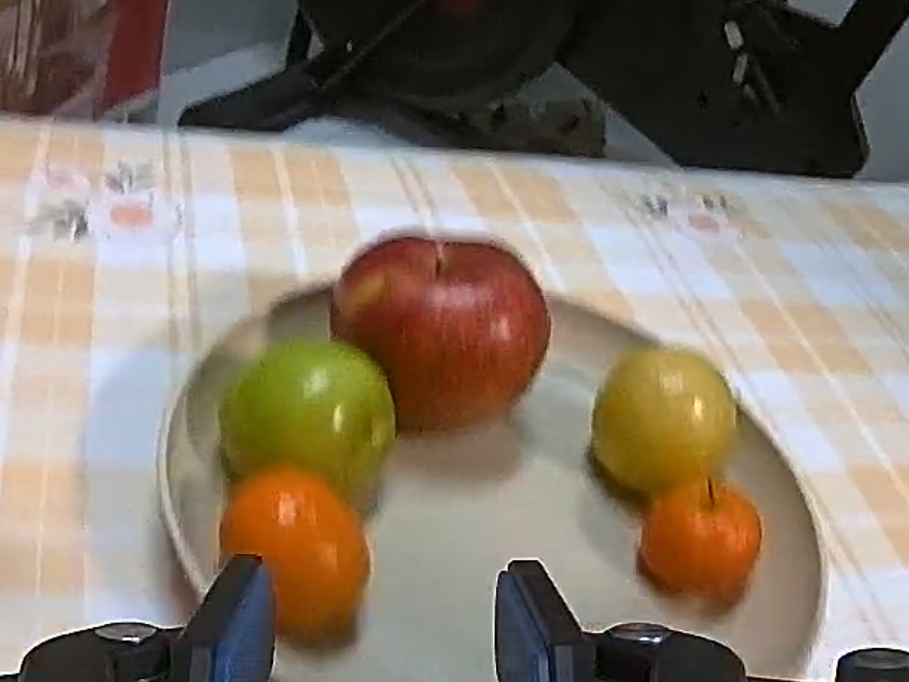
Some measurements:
**If I tell a helper to swap the orange at (290, 519) with the red apple at (455, 317), in which direction would they carry the orange at (290, 519) across the image, right or left?**
right

**Where should a text box go to avoid covering the orange at (290, 519), right or left?**
right

**To avoid crossing, the arm entering from the image's left edge should take which object, the green apple at (314, 404) or the red apple at (455, 317)?**
the green apple

